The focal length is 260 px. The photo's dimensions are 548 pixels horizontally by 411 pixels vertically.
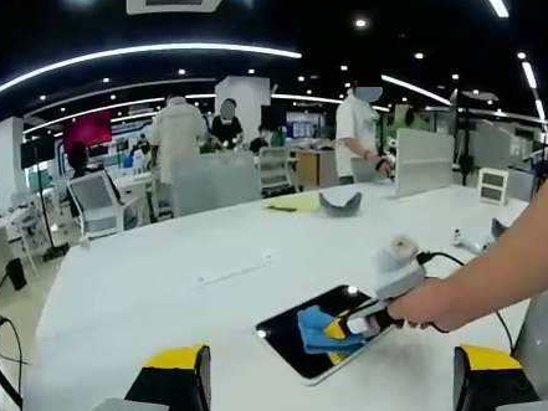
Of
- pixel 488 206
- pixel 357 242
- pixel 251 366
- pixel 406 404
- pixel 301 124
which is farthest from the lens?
pixel 301 124

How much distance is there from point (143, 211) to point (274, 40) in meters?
3.582

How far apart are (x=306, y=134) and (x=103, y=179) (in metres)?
4.915

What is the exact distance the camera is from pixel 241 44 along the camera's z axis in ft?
12.655

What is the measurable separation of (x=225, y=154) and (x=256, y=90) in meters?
5.056

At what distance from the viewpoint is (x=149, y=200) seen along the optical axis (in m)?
2.814

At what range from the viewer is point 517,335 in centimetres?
28.0

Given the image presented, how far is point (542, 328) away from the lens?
0.265 m

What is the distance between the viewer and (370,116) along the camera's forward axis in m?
1.737

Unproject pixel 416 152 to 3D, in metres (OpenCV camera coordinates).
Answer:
(0.766, -0.314, 1.276)

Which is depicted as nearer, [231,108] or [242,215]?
[242,215]

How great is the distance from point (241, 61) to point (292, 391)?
5962 mm

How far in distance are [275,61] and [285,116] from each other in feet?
6.656

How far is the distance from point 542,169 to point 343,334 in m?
5.405

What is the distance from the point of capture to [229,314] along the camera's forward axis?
0.479 metres

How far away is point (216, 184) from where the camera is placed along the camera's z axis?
1294 millimetres

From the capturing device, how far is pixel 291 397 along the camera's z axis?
28.4cm

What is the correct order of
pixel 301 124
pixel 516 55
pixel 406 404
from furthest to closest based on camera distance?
pixel 301 124 > pixel 516 55 > pixel 406 404

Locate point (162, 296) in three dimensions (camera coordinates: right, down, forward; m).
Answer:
(-0.268, 0.198, 0.549)

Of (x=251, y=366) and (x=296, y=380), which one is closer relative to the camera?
(x=296, y=380)

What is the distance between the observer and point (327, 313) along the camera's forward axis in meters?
0.452

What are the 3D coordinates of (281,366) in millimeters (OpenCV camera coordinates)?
(2, 239, 342)

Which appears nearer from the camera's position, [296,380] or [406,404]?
[406,404]
